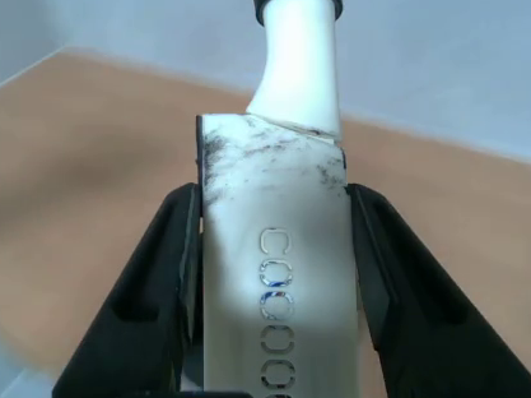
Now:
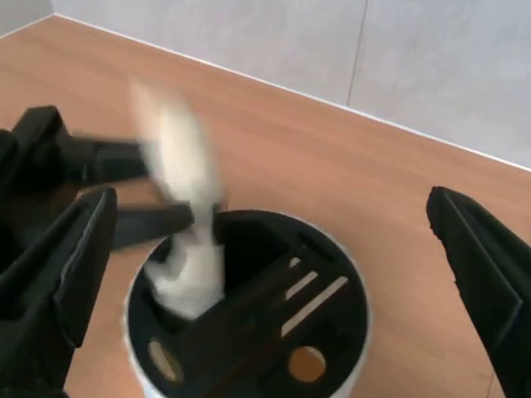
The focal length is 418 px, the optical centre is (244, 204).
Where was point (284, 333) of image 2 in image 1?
hidden
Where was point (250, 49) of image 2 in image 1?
[254, 62]
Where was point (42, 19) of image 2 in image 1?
[51, 55]
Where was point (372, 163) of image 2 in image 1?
[382, 167]
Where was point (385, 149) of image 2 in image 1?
[394, 151]
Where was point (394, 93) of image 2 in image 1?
[399, 94]
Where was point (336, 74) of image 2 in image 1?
[340, 80]
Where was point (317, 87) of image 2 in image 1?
hidden
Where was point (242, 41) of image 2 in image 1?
[246, 55]
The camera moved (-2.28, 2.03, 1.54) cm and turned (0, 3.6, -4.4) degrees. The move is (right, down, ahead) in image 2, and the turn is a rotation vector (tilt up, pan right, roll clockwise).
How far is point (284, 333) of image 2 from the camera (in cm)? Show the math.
Match in image 1: hidden, so can't triangulate
Estimated depth ≈ 23.7 cm
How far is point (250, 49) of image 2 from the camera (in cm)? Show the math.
Match in image 1: (254, 62)
Lens distortion: small
Corrected for the turn = (254, 62) rotated by (0, -3.6, 4.4) degrees = (239, 62)
Parallax in y = 62 - 49 = 13 px
Pixels from centre = 62 - 204 = -142 px
Depth = (focal length · move down - pixels from centre · move ahead) / parallax = (418 · 2.03 - (-142) · 1.54) / 13 = (848.54 - (-218.68)) / 13 = 1067.22 / 13 = 82.1 cm
